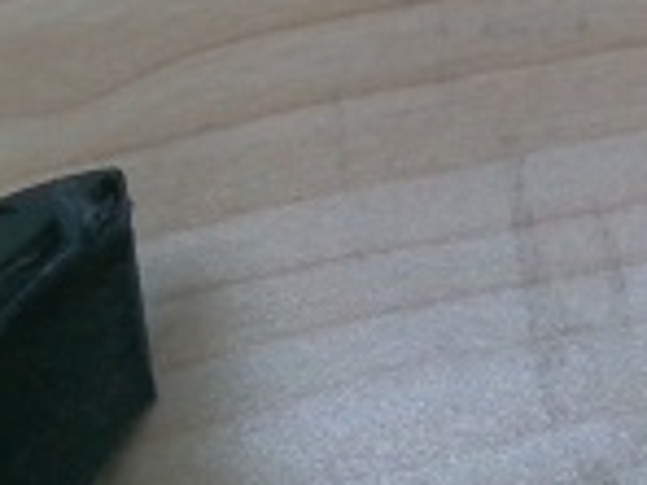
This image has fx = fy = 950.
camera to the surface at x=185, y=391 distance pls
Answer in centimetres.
11.0cm
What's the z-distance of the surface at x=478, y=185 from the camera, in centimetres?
11.2cm
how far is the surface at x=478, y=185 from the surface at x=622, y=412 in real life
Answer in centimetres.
3.1cm
